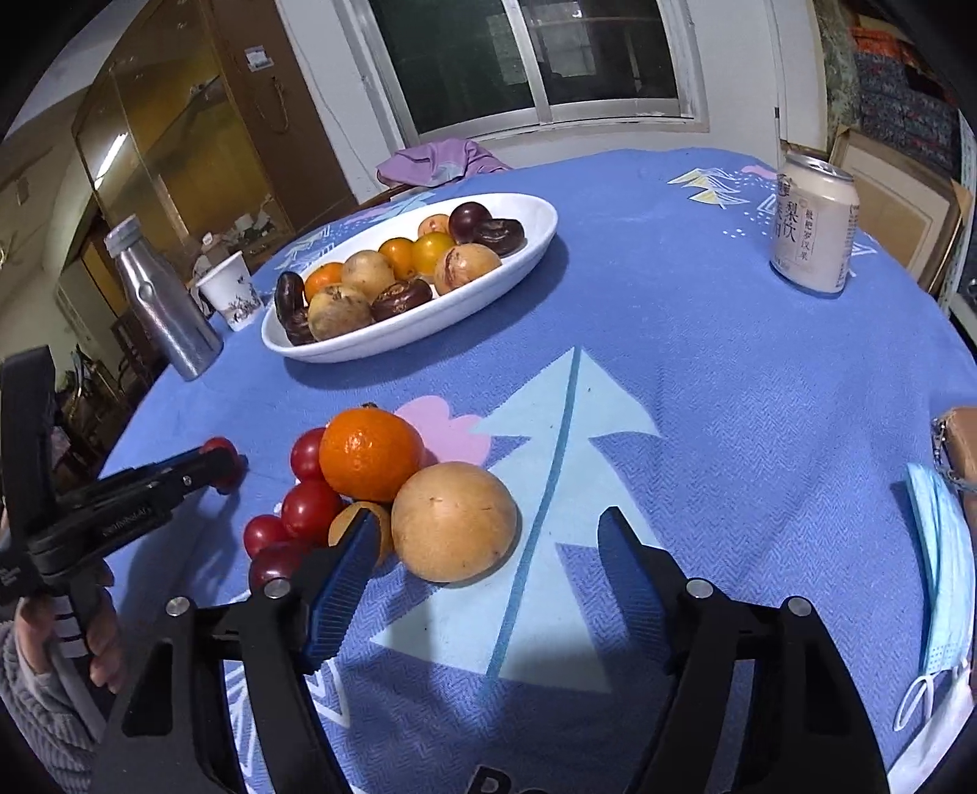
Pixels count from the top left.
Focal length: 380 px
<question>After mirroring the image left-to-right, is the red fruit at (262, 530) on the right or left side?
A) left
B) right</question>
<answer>B</answer>
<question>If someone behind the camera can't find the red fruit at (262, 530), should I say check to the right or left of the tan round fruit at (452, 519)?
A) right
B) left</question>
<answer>B</answer>
